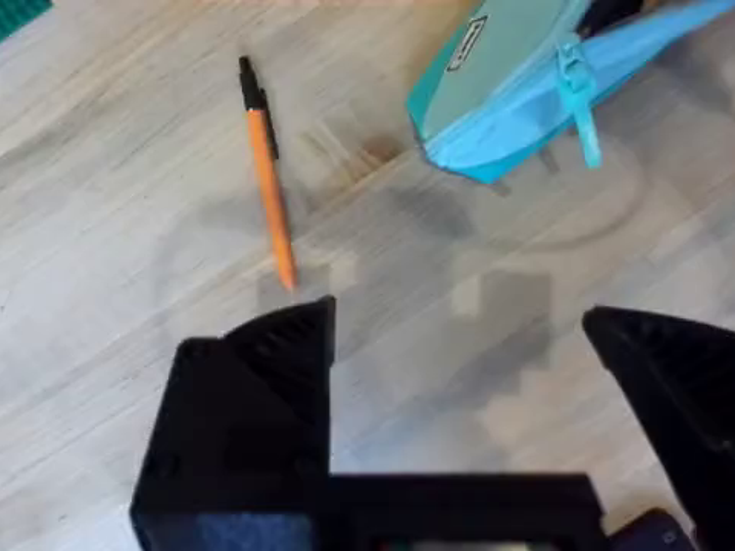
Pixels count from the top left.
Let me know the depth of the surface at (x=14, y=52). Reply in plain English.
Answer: The surface at (x=14, y=52) has a depth from the camera of 0.340 meters.
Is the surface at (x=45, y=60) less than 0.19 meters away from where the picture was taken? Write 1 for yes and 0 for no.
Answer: 0
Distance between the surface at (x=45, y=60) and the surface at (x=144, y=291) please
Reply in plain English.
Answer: A straight line from the surface at (x=45, y=60) to the surface at (x=144, y=291) would be 0.158 meters long.
